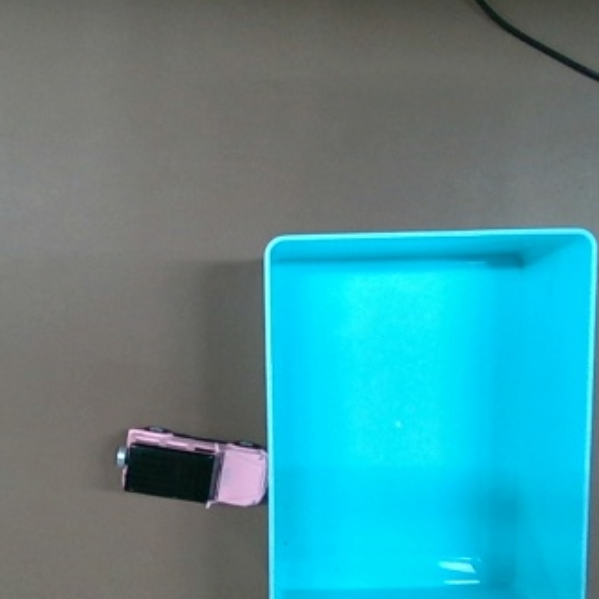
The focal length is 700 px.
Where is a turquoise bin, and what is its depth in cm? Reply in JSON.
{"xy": [433, 428], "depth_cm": 62.0}
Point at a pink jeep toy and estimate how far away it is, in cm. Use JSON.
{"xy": [188, 473], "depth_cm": 58.1}
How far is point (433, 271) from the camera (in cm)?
60.7
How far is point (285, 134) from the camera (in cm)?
60.0
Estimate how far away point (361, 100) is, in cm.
59.6
